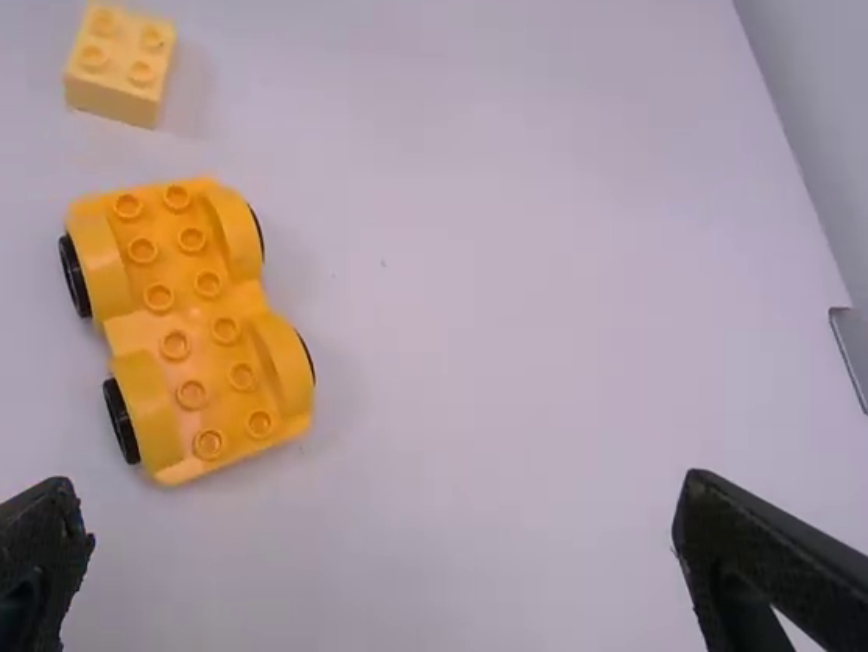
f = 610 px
the small yellow block forward separation from the fingertips along the gripper's pointing direction ... 157 millimeters
horizontal and vertical TCP correction for the small yellow block ... Left 93 millimeters; up 49 millimeters
